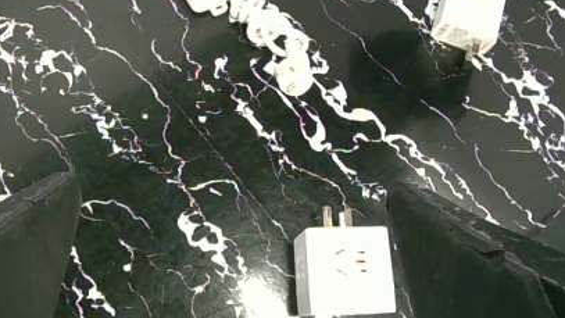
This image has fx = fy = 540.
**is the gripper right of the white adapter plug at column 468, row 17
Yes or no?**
no

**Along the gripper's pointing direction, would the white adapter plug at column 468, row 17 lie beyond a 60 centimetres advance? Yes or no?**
no

